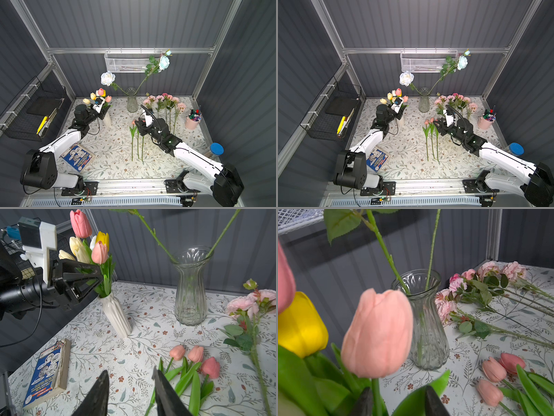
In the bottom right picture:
1. Could you work out how far sideways the hand has to go to line up with the salmon-pink tulip located at 377,333 (cm)? A rough figure will do.
Left by 1 centimeter
2. Would you say the end effector should go up or down, in its camera view, to point directly at the salmon-pink tulip located at 377,333?
1) down
2) up
2) up
